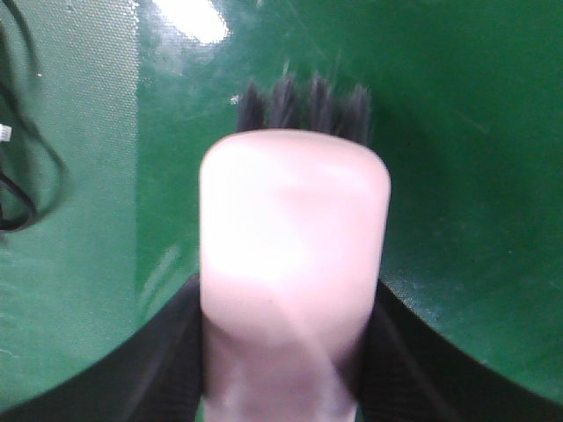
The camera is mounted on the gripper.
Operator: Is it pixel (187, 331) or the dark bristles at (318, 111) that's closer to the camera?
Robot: pixel (187, 331)
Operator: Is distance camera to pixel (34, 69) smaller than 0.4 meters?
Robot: Yes.
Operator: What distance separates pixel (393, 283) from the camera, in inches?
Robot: 7.9
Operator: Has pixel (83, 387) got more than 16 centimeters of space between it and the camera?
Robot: No.
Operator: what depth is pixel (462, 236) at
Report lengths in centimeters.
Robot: 18.8
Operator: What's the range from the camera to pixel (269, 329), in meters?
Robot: 0.102
